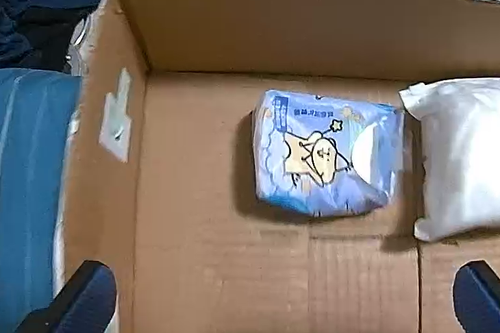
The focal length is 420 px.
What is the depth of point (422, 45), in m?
0.255
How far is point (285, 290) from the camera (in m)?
0.256
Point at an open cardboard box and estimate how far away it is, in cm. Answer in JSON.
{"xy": [114, 155], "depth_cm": 22.1}
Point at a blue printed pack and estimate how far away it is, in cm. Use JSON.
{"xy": [325, 155], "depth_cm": 25.0}
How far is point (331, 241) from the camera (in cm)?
26.8
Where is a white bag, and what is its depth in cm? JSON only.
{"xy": [484, 158], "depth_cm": 23.7}
